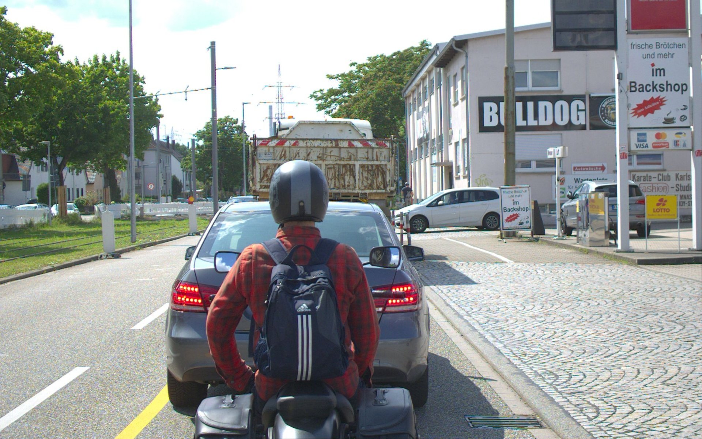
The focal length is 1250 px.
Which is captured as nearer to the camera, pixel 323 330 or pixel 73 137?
pixel 323 330

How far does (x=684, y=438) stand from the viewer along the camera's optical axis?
24.9 ft

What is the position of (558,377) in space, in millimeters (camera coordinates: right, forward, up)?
(1714, 10227, -1316)

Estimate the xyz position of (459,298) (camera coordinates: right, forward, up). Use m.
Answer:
(1.57, 17.77, -1.17)

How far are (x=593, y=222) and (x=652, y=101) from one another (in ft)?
30.1

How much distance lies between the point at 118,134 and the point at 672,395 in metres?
68.1

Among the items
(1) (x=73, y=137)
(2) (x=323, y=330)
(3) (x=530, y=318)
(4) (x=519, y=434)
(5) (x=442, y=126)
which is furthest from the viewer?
(1) (x=73, y=137)

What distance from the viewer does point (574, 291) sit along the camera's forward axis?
1802 centimetres

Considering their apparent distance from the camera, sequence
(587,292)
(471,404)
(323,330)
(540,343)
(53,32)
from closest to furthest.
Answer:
(323,330) → (471,404) → (540,343) → (587,292) → (53,32)

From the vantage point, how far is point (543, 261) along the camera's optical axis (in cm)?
2529

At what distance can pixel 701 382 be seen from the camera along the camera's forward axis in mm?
9540

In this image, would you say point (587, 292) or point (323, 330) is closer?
point (323, 330)

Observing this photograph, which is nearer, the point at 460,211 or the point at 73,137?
the point at 460,211

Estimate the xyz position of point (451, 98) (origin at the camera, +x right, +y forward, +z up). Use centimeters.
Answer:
(521, 6363, 585)

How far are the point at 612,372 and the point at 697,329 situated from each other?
3016mm

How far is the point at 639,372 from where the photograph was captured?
10.3 meters

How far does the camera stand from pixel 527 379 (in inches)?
406

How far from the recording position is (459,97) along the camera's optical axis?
5923 centimetres

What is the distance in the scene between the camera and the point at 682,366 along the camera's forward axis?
1048 centimetres

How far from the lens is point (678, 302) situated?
15955 mm

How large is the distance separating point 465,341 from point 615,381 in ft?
10.4

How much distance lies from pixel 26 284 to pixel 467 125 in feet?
115

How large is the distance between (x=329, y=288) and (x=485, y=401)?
494cm
